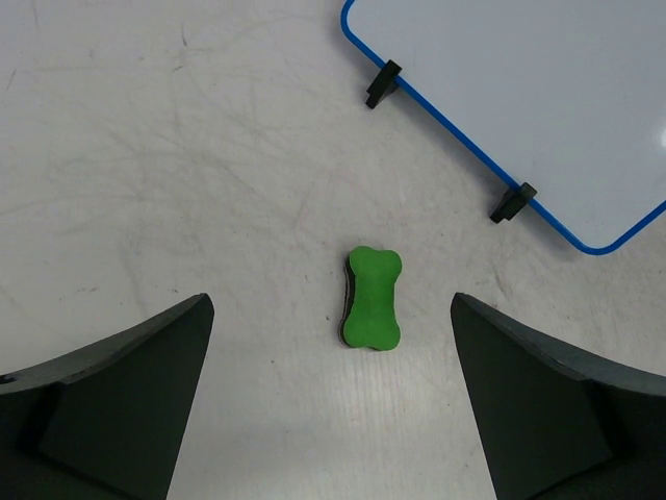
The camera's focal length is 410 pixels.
With respect to the gripper, is the eraser at pixel x=374, y=297 located on the left or on the right?
right
With respect to the gripper, is the whiteboard at pixel x=541, y=94 located on the left or on the right?
right
Distance from the jaw tips to the whiteboard at pixel x=541, y=94 along the approach axis (cm)? Digits only.
20.3
